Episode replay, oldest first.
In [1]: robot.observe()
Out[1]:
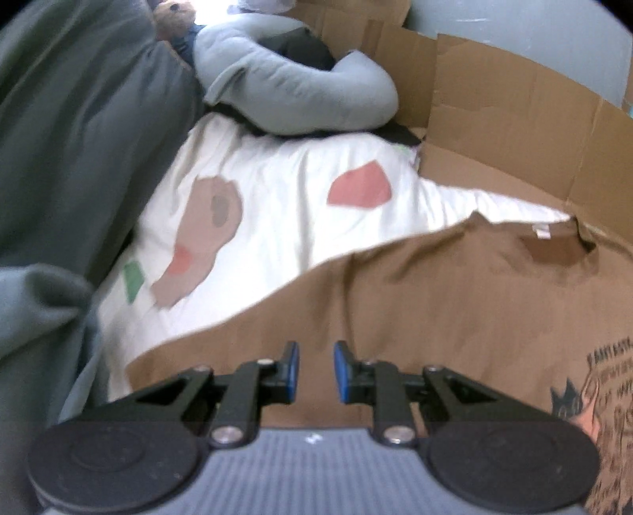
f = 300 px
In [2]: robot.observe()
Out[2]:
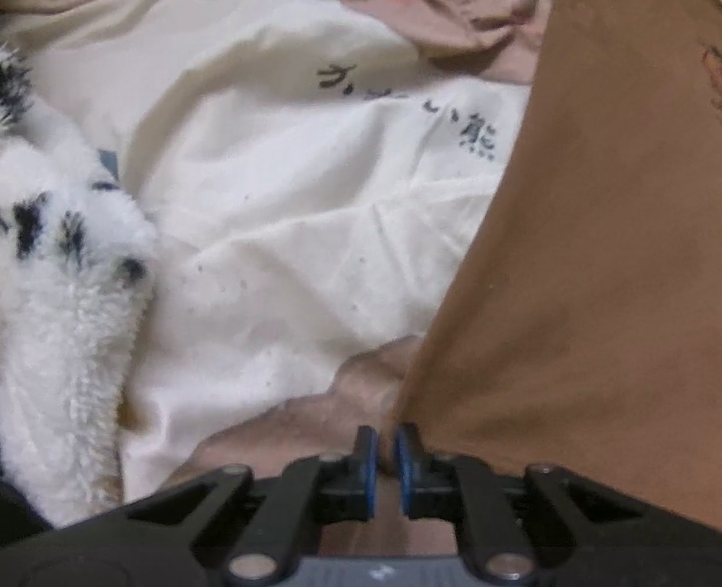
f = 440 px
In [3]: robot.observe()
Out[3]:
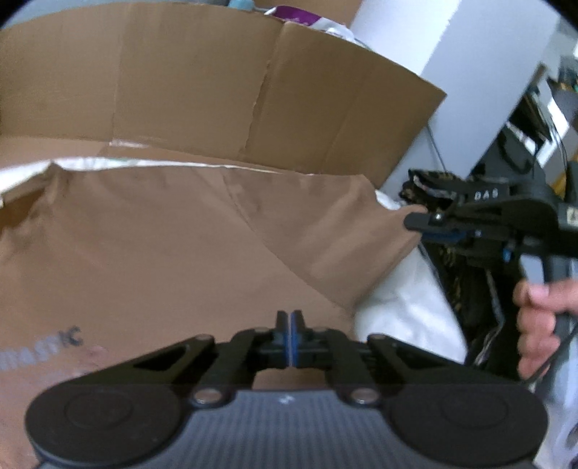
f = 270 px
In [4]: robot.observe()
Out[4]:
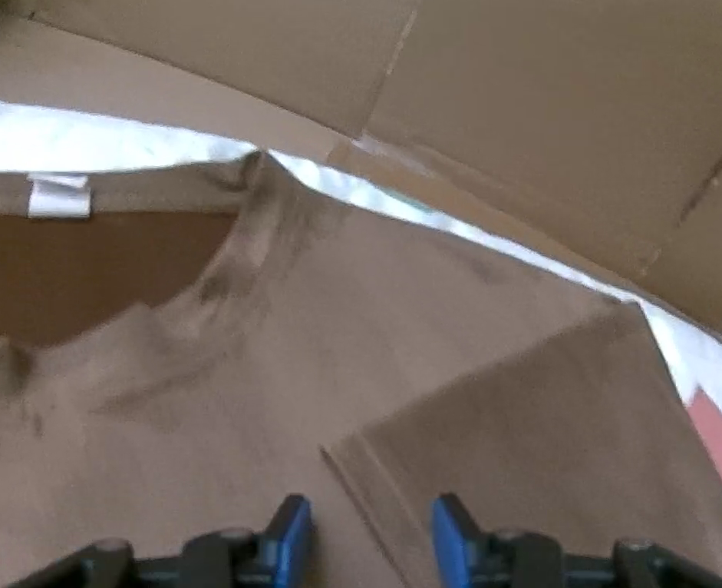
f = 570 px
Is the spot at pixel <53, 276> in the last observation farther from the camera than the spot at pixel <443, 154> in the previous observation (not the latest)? No.
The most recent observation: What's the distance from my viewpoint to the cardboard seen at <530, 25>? 29.1 cm.
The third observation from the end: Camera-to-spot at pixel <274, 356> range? 14.3 cm.
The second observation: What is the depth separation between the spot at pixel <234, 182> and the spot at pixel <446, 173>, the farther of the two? 2.9 cm.
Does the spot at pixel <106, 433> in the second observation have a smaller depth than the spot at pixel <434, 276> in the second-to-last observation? Yes.
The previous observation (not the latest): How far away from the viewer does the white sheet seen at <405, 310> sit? 24.8 cm.
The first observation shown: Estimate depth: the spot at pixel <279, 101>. 27.4 cm.
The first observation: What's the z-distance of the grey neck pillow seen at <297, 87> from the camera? 26.8 cm.
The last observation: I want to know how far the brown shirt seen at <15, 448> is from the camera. 12.4 cm.
